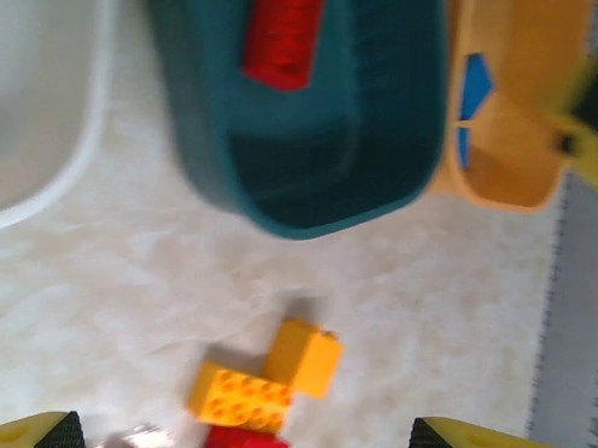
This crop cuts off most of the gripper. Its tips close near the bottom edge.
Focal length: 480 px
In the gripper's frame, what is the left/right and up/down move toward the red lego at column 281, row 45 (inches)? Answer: right by 0.7 inches / up by 2.6 inches
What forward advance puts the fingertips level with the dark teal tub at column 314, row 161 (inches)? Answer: 9.4 inches
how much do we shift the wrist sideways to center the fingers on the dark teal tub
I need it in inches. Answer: right by 1.7 inches
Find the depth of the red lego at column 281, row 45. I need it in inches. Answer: 10.2 inches
